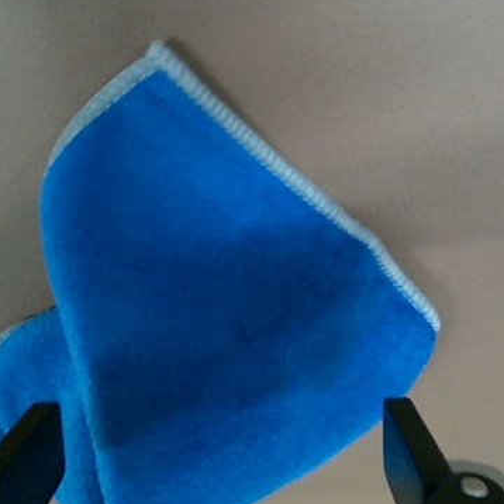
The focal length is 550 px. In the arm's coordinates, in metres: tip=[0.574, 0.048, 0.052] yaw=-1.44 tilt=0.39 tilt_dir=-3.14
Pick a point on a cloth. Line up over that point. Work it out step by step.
Cloth: at (231, 330)
Spot straight below the gripper: (224, 407)
Error right in the image ≈ 0.000 m
Error up in the image ≈ 0.011 m
Image right, in the arm's axes = (cos(yaw), sin(yaw)) = (cos(-1.44), sin(-1.44)) = (0.130, -0.991)
Image up, in the arm's axes = (-sin(yaw), cos(yaw)) = (0.991, 0.130)
Move = error right × image right + error up × image up = 0.000 × (0.130, -0.991) + 0.011 × (0.991, 0.130) = (0.011, 0.001) m
Target = tip + move = (0.574, 0.048) + (0.011, 0.001) = (0.585, 0.049) m
Length of the move = √(0.011² + 0.001²) = 0.011 m
Lined up to begin with (within 0.02 m)? 0.011 < 0.02, so yes
